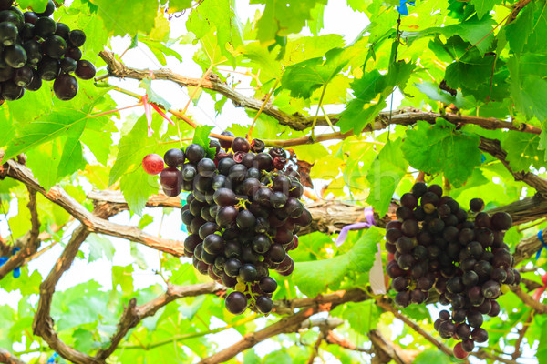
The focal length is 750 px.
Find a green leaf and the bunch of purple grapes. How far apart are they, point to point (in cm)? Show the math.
Green leaf: pixel (336, 265), depth ~ 91.6 cm
Bunch of purple grapes: pixel (236, 214), depth ~ 67.2 cm
Offset in the image plane ~ 13.3 cm
Depth offset = 91.6 - 67.2 = 24.4 cm
Total distance = sqrt(offset in the image plane**2 + depth offset**2) = sqrt(13.3**2 + 24.4**2) = 27.8 cm
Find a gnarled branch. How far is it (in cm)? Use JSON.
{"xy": [304, 120], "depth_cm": 87.8}
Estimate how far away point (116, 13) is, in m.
0.609
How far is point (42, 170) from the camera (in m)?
0.841
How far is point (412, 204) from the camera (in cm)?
86.9
